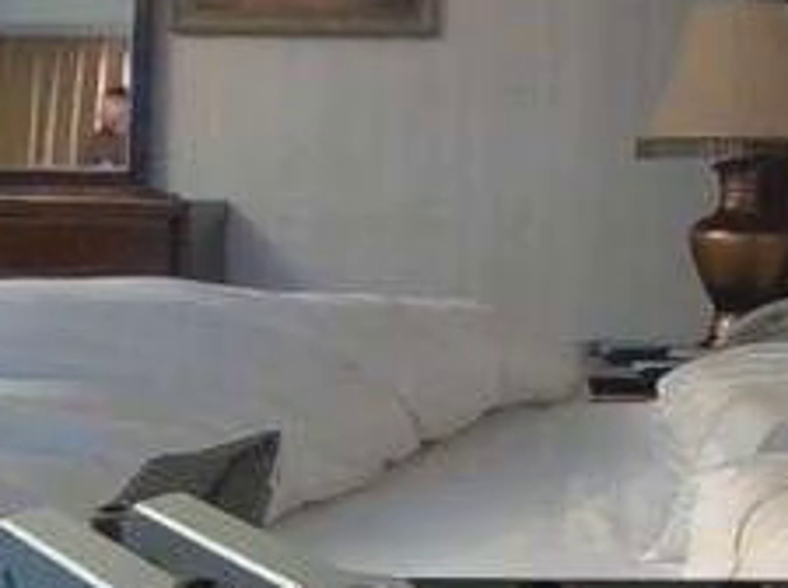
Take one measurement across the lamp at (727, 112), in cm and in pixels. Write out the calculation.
Physical size ≈ 57.0 cm
Opposite edges: (690, 12), (787, 274)
Size in pixels = √((787 − 690)² + (274 − 12)²) = 279 px
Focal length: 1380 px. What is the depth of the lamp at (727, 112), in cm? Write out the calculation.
Distance from the camera = focal length × physical size / size in pixels = 1380 × 57.0 / 279 = 281.9 cm
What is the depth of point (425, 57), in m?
4.064
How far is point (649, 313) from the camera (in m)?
4.041
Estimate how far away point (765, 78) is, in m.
2.704
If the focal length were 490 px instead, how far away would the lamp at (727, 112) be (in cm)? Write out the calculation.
Distance from the camera = focal length × physical size / size in pixels = 490 × 57.0 / 279 = 100.1 cm
